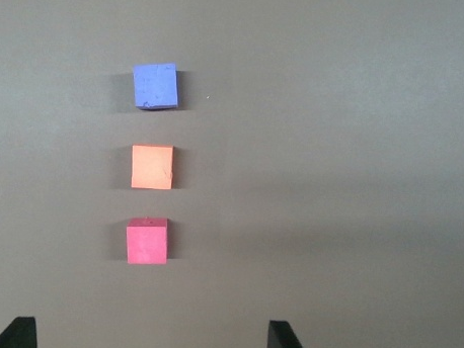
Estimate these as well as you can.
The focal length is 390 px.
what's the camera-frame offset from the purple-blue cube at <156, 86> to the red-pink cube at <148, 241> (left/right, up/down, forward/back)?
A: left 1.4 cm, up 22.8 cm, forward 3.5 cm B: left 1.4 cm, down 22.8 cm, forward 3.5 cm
B
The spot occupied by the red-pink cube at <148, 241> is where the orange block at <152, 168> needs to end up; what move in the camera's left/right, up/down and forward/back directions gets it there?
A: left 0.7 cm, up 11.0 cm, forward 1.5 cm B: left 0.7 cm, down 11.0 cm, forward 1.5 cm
B
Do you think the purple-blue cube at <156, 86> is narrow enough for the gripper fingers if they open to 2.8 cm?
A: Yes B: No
B
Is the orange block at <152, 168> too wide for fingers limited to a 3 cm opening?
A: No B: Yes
B
